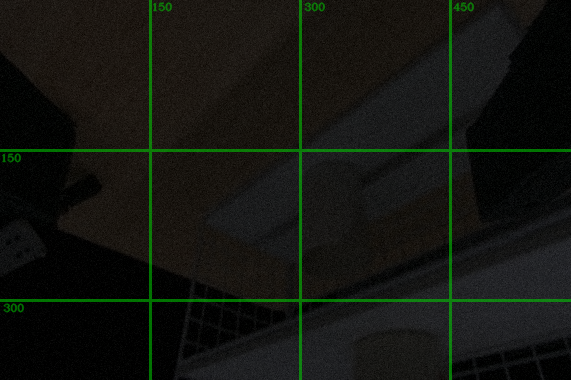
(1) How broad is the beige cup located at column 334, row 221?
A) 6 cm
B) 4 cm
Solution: A
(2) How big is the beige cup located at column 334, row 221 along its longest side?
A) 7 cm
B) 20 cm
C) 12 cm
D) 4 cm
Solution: C
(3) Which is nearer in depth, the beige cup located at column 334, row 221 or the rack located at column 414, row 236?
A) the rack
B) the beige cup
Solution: B
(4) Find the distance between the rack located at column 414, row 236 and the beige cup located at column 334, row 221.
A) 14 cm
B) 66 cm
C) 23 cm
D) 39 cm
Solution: C
